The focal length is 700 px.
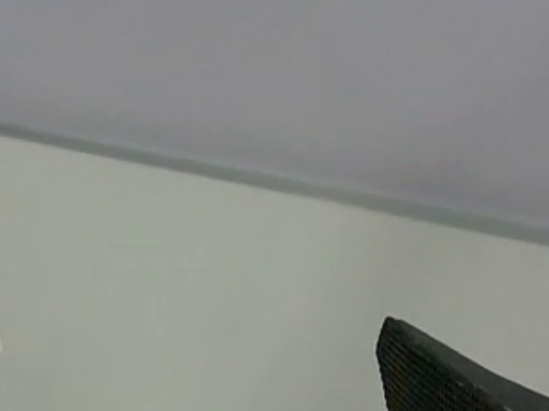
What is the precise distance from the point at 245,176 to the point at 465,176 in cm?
23.4

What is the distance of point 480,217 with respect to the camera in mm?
729

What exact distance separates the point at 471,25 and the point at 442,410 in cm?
53.1

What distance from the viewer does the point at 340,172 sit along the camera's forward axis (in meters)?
0.760

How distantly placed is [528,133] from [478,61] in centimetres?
8.5

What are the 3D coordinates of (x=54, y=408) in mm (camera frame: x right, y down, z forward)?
(-201, 186, 612)

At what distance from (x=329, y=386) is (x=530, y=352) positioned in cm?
17.4

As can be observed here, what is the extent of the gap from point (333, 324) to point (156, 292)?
0.179 m

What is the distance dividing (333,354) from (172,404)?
151mm

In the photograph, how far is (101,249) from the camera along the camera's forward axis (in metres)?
0.738

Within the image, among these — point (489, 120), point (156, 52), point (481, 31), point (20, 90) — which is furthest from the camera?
point (20, 90)

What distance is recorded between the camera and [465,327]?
0.644 meters

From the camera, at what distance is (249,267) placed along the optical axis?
707 mm

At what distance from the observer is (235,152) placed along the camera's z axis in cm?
79.3

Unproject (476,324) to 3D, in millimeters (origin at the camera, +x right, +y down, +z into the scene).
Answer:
(179, 107, 645)

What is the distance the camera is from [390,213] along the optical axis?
744mm

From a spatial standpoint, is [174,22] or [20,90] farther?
[20,90]

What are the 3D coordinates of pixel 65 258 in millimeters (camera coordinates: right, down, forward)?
(-226, 57, 732)

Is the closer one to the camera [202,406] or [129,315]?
[202,406]

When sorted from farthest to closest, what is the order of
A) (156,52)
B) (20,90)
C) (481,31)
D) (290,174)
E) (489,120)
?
1. (20,90)
2. (290,174)
3. (156,52)
4. (489,120)
5. (481,31)

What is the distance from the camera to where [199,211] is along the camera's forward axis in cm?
76.5

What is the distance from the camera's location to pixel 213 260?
716 mm

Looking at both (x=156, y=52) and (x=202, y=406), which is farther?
(x=156, y=52)
